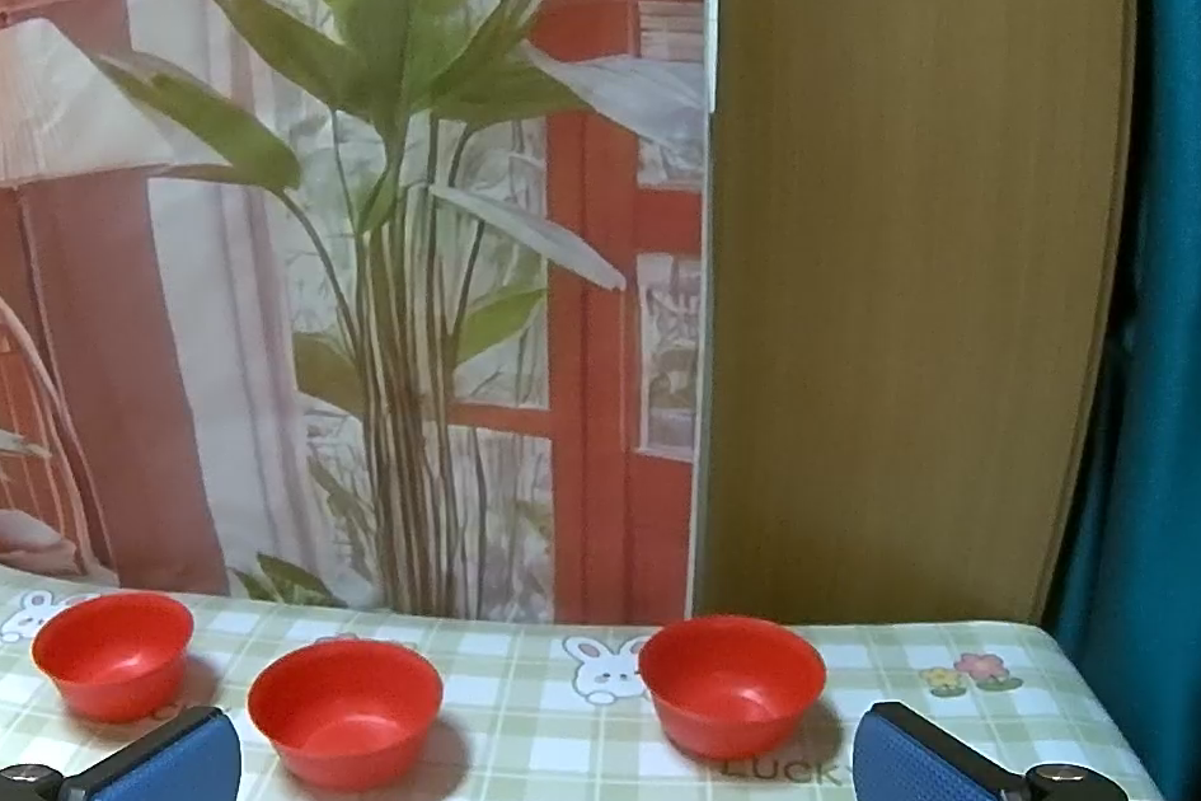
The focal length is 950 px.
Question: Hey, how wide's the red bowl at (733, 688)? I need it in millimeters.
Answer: I'd say 110 millimeters.

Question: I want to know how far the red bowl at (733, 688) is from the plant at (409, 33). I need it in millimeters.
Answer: It comes to 486 millimeters.

